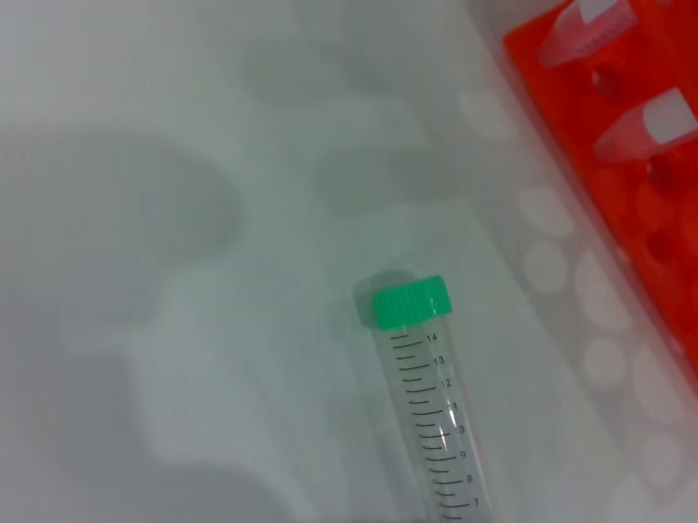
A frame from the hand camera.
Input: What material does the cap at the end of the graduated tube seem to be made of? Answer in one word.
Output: Plastic
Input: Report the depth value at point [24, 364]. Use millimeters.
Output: 153
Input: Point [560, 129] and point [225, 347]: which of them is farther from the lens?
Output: point [560, 129]
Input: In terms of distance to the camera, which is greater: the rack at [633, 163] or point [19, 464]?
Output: rack at [633, 163]
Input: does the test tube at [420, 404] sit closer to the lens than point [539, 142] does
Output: yes
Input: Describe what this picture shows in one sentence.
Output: A clear graduated tube with a green cap lies on a pale surface, near a red rack holding small tubes in the upper right corner.
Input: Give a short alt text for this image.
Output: Green-capped tube beside a red rack
